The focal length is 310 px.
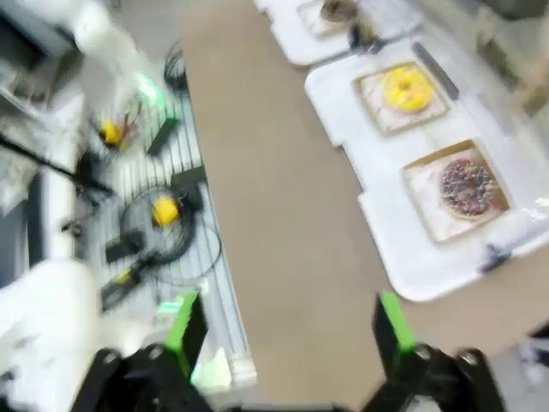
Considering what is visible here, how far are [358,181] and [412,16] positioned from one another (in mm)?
430

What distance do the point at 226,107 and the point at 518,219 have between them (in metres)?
0.596

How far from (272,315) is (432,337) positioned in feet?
0.820

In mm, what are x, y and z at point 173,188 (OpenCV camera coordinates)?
(-257, -64, 760)

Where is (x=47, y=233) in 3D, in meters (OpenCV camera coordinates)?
(-0.743, 0.067, 0.824)

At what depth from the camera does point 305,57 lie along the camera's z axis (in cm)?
59.3

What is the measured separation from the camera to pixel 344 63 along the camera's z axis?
550mm

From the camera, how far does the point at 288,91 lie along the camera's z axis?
0.597m

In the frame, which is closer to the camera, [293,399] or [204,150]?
[293,399]

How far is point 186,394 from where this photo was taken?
8.3 cm

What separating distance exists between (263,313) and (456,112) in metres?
0.478

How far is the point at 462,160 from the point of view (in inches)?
16.48

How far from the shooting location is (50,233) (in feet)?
2.693

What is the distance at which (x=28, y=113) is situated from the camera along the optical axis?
669mm

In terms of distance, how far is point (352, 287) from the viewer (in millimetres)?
448

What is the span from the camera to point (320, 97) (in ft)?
1.795

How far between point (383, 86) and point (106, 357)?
0.560 meters

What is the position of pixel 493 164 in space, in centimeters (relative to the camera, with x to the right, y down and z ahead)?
(36.2, -8.1, 42.2)

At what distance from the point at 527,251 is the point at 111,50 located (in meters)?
1.063

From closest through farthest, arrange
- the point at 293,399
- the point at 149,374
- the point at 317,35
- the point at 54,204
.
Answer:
the point at 149,374, the point at 293,399, the point at 317,35, the point at 54,204

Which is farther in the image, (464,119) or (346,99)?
(346,99)

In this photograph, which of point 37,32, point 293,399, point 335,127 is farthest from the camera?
point 37,32
